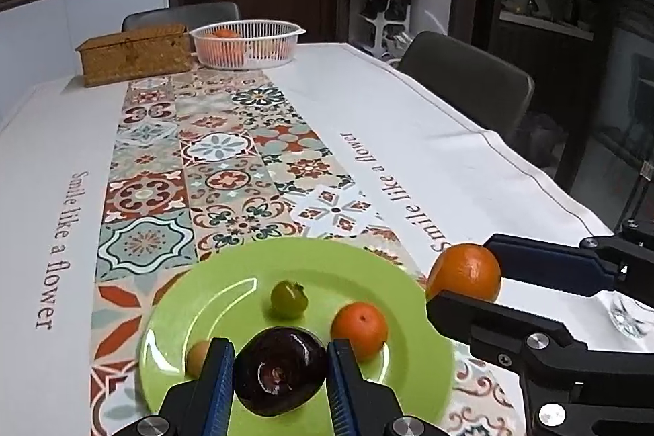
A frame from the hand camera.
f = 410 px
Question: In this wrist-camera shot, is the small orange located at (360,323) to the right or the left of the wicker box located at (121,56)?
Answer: Right

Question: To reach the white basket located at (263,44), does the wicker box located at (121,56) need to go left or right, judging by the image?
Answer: Right

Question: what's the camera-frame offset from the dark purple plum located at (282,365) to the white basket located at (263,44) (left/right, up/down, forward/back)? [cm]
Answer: Left 3.4 centimetres; up 45.7 centimetres; forward 69.0 centimetres

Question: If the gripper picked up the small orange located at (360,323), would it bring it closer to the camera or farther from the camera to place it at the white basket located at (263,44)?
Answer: Farther

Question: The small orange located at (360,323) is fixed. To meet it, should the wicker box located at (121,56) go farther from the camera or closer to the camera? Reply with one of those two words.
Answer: Closer

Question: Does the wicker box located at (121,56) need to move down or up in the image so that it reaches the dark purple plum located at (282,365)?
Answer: Down

